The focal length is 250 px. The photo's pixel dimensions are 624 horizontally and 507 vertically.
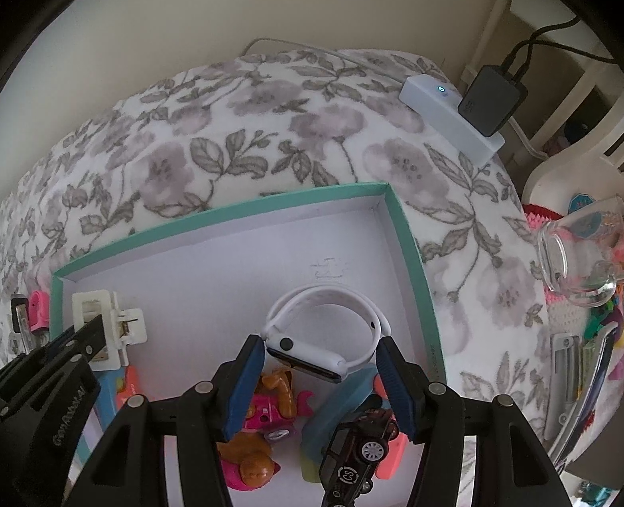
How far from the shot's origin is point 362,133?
0.195 m

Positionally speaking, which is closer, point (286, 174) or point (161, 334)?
point (161, 334)

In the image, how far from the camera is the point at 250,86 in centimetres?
21.9

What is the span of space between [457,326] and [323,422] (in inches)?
4.33

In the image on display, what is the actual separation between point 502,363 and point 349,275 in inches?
5.65

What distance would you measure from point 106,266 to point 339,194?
7.43 inches

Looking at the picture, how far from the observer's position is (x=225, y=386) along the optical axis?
7.1 centimetres

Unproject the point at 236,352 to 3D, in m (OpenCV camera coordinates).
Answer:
(-0.047, 0.060, 0.137)

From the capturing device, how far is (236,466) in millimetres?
83

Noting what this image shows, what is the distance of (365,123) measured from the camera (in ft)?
0.651

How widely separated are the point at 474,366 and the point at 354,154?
0.187 metres

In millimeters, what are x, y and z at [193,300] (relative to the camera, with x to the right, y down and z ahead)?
(-78, 29, 147)

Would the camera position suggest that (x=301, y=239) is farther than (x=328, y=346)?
Yes

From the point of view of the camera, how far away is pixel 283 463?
0.113 m

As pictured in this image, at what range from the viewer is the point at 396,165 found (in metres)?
0.184

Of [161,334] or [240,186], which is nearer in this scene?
[161,334]

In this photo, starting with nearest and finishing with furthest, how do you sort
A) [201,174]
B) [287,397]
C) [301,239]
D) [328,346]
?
[287,397]
[328,346]
[301,239]
[201,174]

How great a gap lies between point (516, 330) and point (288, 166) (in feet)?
0.746

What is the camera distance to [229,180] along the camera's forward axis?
179 mm

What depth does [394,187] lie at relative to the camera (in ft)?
0.580

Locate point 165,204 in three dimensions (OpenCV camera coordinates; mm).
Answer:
(-120, -43, 173)

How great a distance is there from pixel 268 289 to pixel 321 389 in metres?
0.069

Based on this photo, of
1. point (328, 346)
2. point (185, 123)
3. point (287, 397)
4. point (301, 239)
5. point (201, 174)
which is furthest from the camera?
point (185, 123)
